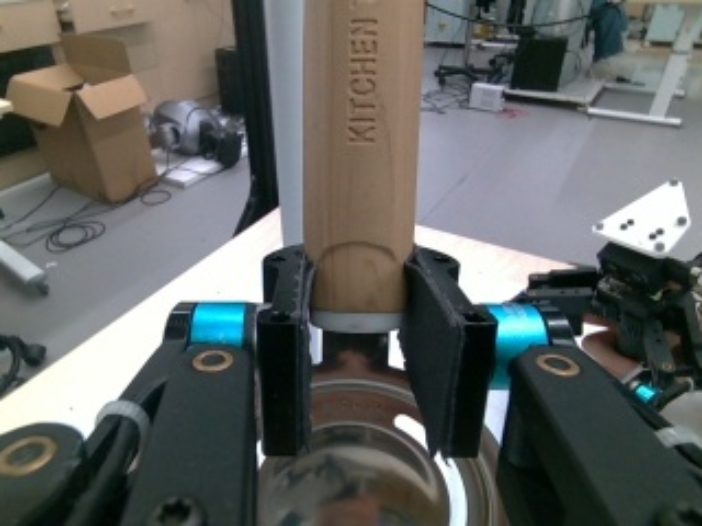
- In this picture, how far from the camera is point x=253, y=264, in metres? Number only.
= 0.6
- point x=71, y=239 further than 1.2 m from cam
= yes
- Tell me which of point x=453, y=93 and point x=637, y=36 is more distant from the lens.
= point x=637, y=36
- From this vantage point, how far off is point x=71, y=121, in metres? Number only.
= 1.9
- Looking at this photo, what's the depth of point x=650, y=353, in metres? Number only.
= 0.3
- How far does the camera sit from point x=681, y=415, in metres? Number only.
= 0.4
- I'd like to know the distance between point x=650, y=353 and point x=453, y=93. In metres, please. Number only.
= 3.5
